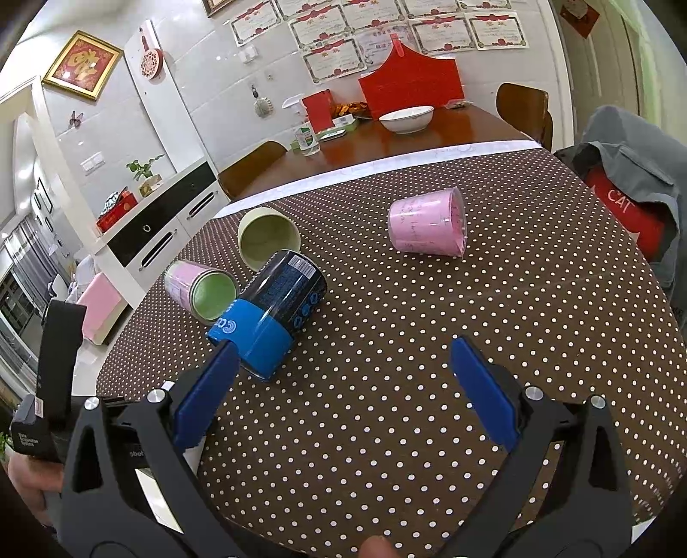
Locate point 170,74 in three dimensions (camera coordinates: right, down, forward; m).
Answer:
(-1.124, -1.233, 1.078)

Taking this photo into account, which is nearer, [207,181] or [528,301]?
[528,301]

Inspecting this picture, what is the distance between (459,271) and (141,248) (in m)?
1.368

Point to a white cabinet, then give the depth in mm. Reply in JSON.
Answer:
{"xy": [172, 223], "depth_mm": 1221}

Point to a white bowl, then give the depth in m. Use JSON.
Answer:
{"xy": [406, 118], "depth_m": 0.632}

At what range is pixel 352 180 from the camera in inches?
20.02

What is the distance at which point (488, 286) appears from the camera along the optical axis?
0.697 feet

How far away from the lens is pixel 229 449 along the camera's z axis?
168 millimetres

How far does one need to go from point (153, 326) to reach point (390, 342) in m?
0.399

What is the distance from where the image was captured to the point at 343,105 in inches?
43.27

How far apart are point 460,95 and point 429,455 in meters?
1.165

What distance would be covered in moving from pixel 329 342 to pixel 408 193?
0.259 metres

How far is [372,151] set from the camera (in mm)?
628

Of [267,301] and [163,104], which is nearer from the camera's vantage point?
[267,301]

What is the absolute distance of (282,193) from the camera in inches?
23.42

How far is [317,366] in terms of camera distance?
21.4cm

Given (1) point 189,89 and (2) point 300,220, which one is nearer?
(2) point 300,220

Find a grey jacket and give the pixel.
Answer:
[631, 172]

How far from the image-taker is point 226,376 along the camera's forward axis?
3.73 inches

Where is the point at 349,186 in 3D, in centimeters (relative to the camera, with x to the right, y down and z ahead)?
(0.7, -14.8, 48.6)
